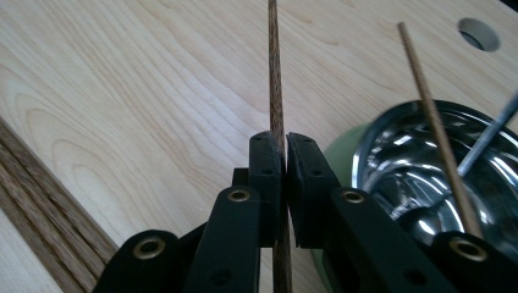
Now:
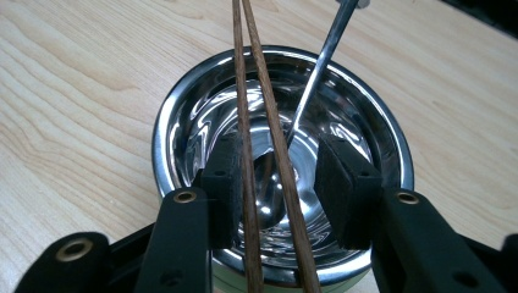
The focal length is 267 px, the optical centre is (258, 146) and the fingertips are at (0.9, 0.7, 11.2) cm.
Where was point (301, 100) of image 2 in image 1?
[461, 160]
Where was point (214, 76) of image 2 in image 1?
[396, 121]
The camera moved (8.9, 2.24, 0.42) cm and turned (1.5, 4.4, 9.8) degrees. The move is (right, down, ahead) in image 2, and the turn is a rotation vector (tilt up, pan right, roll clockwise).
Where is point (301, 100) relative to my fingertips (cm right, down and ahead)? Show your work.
Match in image 1: (461, 160)
Lens distortion: small
With the camera's turn undone = (461, 160) rotated by (-1.5, -4.4, -9.8) degrees = (430, 135)
Disparity in x = 430 - 301 = 129 px
Pixels from centre = 430 - 258 = 172 px
Depth = (focal length * move right - pixels from centre * move ahead) / disparity = (267 * 8.9 - 172 * 0.42) / 129 = (2376.3 - 72.24) / 129 = 2304.06 / 129 = 17.9 cm
Right of the camera = (x - centre x) * depth / focal length = (301 - 258) * 17.9 / 267 = 2.9 cm
Down from the camera = (y - centre y) * depth / focal length = (100 - 146) * 17.9 / 267 = -3.1 cm
Offset = (right, down, depth) - fingertips = (2.9, -3.1, 17.9) - (0.9, 0.7, 11.2) = (2.0, -3.8, 6.7) cm
Between the fingers? no
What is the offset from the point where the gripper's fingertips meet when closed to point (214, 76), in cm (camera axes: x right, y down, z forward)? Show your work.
Match in image 1: (396, 121)
Lens distortion: small
With the camera's turn undone = (396, 121) rotated by (-1.5, -4.4, -9.8) degrees = (365, 108)
Disparity in x = 365 - 214 = 151 px
Pixels from centre = 365 - 258 = 107 px
Depth = (focal length * move right - pixels from centre * move ahead) / disparity = (267 * 8.9 - 107 * 0.42) / 151 = (2376.3 - 44.94) / 151 = 2331.36 / 151 = 15.4 cm
Right of the camera = (x - centre x) * depth / focal length = (214 - 258) * 15.4 / 267 = -2.5 cm
Down from the camera = (y - centre y) * depth / focal length = (76 - 146) * 15.4 / 267 = -4.0 cm
Offset = (right, down, depth) - fingertips = (-2.5, -4.0, 15.4) - (0.9, 0.7, 11.2) = (-3.4, -4.7, 4.2) cm
Between the fingers? no
